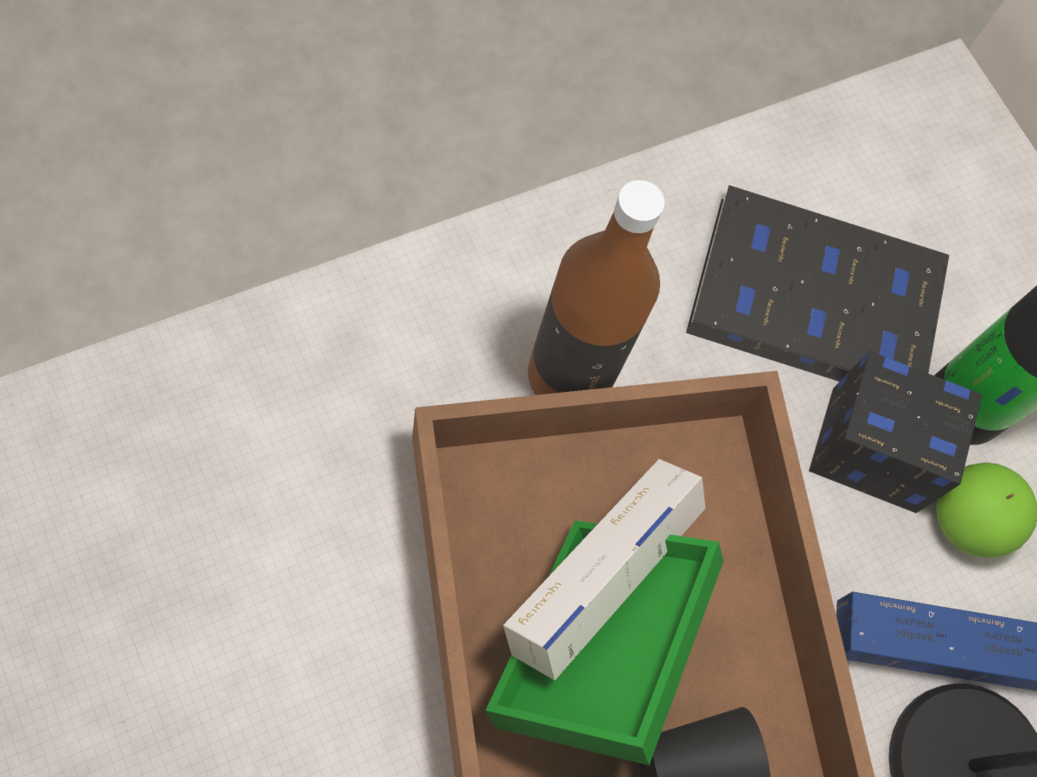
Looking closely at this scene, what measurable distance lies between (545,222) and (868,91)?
0.365 metres

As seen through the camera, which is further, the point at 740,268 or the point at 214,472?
the point at 740,268

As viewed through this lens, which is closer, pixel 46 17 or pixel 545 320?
pixel 545 320

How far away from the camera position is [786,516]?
3.286 feet

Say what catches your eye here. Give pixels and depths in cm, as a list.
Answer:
- bottle (600, 300): 88.1 cm
- box (896, 432): 100.0 cm

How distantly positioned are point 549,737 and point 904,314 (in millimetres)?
504

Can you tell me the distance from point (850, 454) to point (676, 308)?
0.683 ft

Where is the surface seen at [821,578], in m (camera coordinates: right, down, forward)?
(0.235, 0.148, 0.962)

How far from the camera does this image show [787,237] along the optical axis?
1.128 m

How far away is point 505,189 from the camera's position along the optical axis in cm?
192.4

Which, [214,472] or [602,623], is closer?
[602,623]

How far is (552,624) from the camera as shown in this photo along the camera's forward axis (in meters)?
0.898

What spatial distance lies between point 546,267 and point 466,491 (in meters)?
0.225

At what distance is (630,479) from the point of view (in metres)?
1.050

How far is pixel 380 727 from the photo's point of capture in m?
0.957

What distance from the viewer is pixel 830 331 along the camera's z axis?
1098mm

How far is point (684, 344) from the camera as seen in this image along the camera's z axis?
1106 mm

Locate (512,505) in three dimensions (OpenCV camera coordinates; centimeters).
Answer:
(-0.5, 9.7, 103.0)
